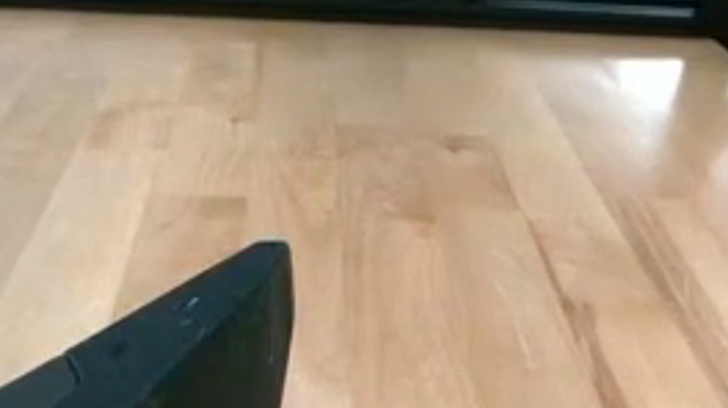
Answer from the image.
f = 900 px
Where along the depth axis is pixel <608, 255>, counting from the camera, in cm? 42.6 cm
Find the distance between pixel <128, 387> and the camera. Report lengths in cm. 7.2 cm
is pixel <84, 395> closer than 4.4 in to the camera Yes
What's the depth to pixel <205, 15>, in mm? 703 mm
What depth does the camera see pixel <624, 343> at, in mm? 368 mm
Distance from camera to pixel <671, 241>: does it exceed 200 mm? Yes
